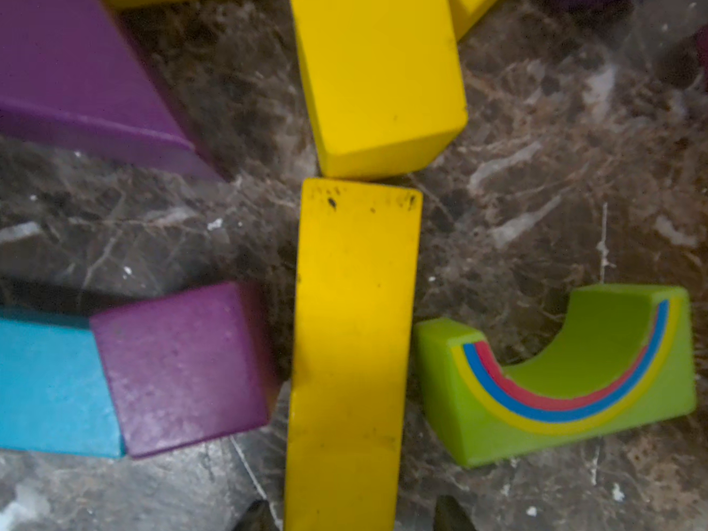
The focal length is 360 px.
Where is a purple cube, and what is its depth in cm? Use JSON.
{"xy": [184, 351], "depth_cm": 7.2}
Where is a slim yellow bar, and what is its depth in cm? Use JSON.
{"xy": [359, 219], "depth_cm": 8.7}
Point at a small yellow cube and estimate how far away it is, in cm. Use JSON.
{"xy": [377, 43], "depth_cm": 6.9}
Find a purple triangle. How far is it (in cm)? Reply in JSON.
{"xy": [31, 63], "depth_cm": 6.4}
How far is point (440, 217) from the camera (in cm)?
10.4
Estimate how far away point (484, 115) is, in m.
0.102
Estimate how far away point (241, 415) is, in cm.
7.5
